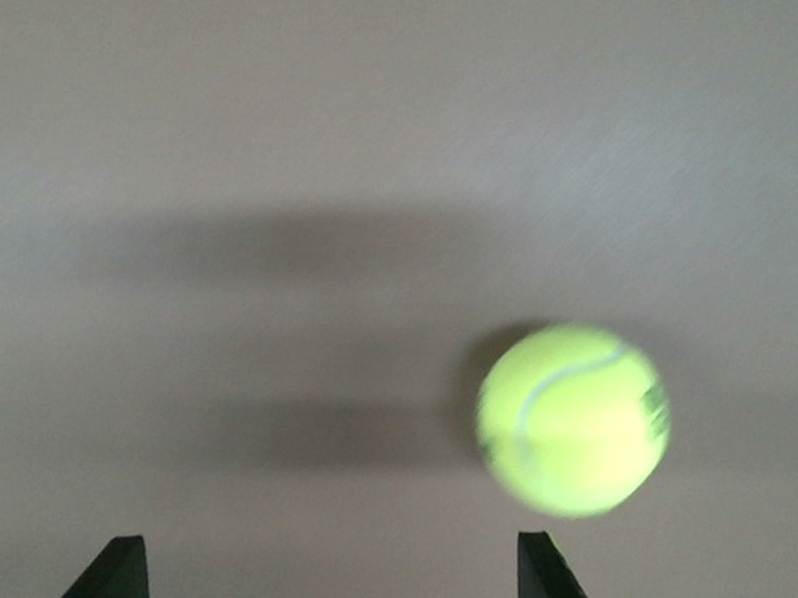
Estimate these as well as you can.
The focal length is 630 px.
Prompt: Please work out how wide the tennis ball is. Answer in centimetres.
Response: About 6.7 cm

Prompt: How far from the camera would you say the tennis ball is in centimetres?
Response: About 21.9 cm

